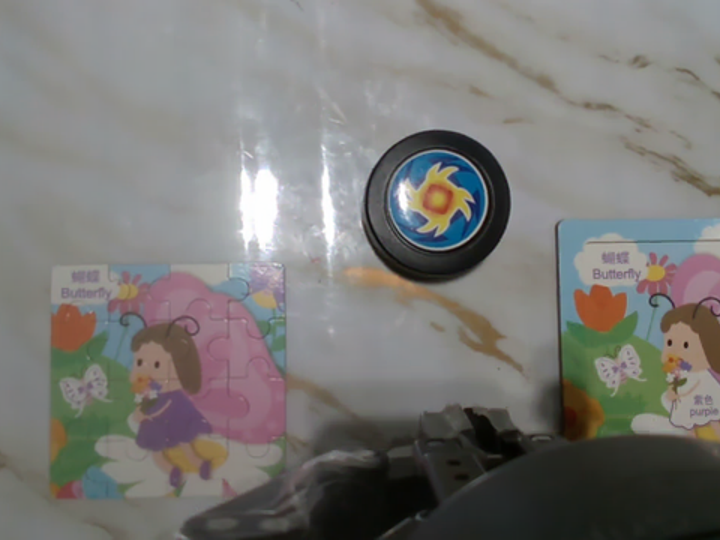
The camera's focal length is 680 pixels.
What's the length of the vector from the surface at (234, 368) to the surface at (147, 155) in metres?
0.122 metres.
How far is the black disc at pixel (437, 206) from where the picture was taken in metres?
0.335 metres.
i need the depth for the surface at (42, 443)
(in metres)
0.350 metres.
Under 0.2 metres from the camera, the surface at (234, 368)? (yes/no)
No.
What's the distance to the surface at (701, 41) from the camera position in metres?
0.380 metres.
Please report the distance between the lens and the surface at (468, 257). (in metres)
0.337 metres.
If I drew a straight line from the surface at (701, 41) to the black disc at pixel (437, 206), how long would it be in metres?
0.182 metres.
